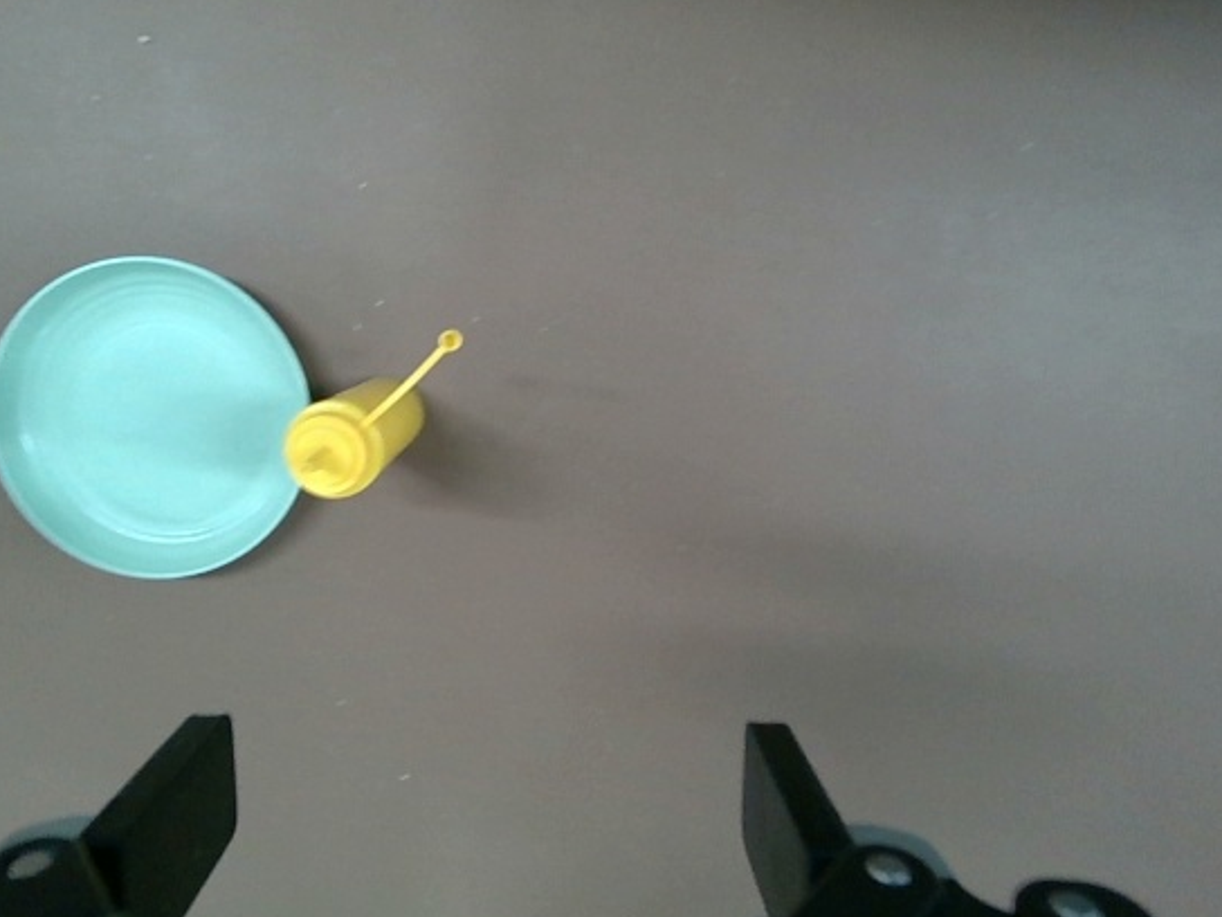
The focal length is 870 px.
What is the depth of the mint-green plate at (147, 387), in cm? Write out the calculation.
Real size: about 19.7 cm
Opposite edges: (125, 573), (163, 258)
Size in pixels = sqrt((163 - 125)^2 + (573 - 258)^2) = 317 px
Depth = focal length * real size / size in pixels = 870 * 19.7 / 317 = 54.1 cm
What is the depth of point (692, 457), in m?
0.555
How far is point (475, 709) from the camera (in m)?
0.579
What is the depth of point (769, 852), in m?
0.129
